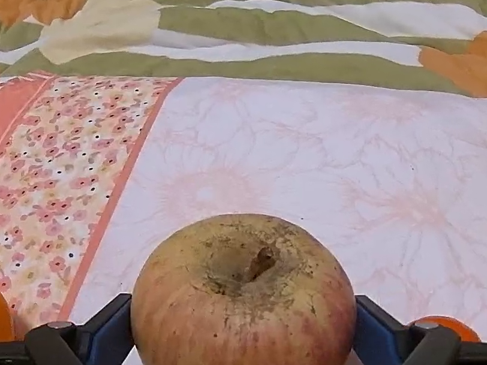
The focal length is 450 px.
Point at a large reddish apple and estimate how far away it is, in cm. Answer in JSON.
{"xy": [244, 310], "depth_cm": 10.6}
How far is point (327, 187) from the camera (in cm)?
22.2
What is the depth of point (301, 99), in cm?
27.1
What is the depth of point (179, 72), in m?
0.654
